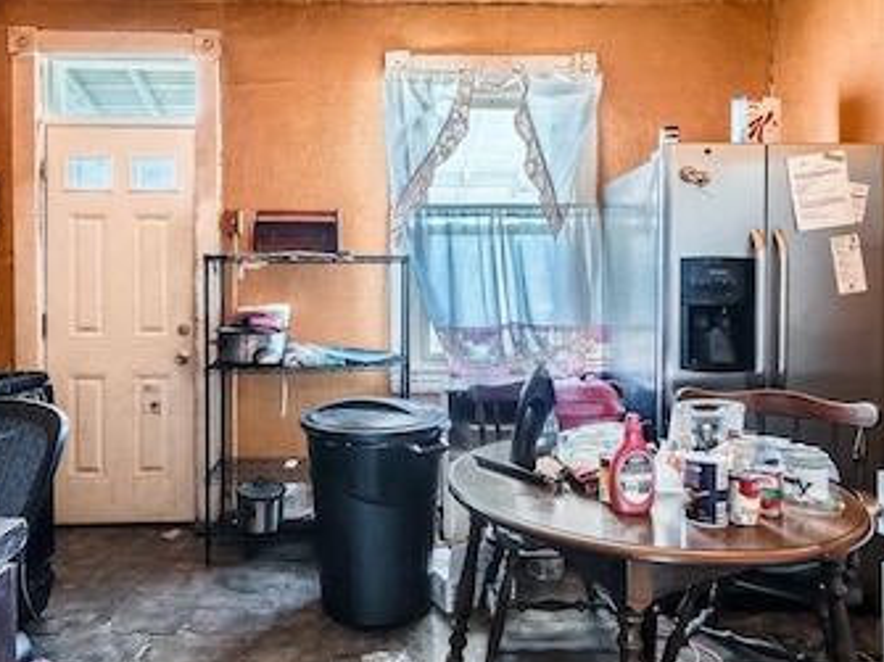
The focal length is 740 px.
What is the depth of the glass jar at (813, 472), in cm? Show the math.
Edges: (810, 445), (810, 507)
Physical size ≈ 14.7 cm
Size in pixels = 507 - 445 = 62 px
Distance from the camera = focal length × physical size / size in pixels = 740 × 14.7 / 62 = 175.5 cm
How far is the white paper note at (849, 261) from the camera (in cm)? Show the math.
Edges: (843, 234), (853, 295)
Physical size ≈ 23.2 cm
Size in pixels = √((853 - 843)² + (295 - 234)²) = 62 px
Distance from the camera = focal length × physical size / size in pixels = 740 × 23.2 / 62 = 276.9 cm
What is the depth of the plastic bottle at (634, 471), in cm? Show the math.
Edges: (631, 412), (630, 517)
Physical size ≈ 23.5 cm
Size in pixels = √((631 - 630)² + (517 - 412)²) = 105 px
Distance from the camera = focal length × physical size / size in pixels = 740 × 23.5 / 105 = 165.6 cm
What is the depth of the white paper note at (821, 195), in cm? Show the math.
Edges: (817, 151), (827, 229)
Physical size ≈ 29.6 cm
Size in pixels = √((827 - 817)² + (229 - 151)²) = 79 px
Distance from the camera = focal length × physical size / size in pixels = 740 × 29.6 / 79 = 277.3 cm
